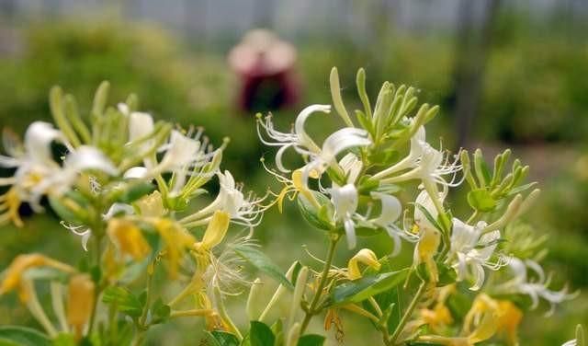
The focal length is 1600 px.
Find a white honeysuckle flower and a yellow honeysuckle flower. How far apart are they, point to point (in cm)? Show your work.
White honeysuckle flower: pixel (424, 165), depth ≈ 70.0 cm
Yellow honeysuckle flower: pixel (80, 302), depth ≈ 58.3 cm
Difference in the image plane ≈ 14.4 cm
Depth difference = 70.0 - 58.3 = 11.7 cm
Total distance = √(difference in the image plane² + depth difference²) = √(14.4² + 11.7²) = 18.6 cm
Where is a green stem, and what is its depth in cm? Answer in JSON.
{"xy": [321, 284], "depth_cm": 68.4}
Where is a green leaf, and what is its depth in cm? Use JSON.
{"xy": [367, 287], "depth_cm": 67.7}
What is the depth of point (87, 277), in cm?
59.3
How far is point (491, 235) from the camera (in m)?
0.722
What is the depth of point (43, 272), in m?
0.595
